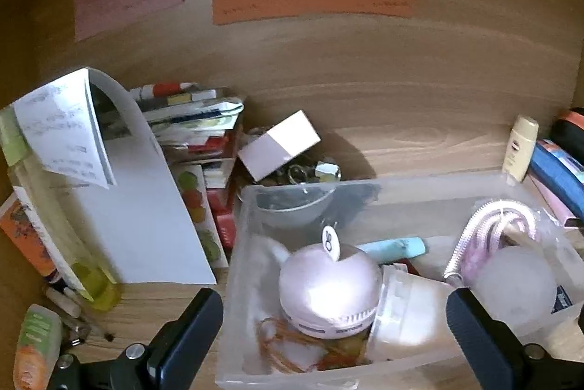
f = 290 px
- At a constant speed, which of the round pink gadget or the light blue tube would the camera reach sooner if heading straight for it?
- The round pink gadget
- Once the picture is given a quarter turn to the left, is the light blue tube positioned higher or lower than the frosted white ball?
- Lower
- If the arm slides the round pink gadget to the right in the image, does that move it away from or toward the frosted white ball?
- Toward
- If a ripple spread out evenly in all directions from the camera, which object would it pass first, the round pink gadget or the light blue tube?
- The round pink gadget
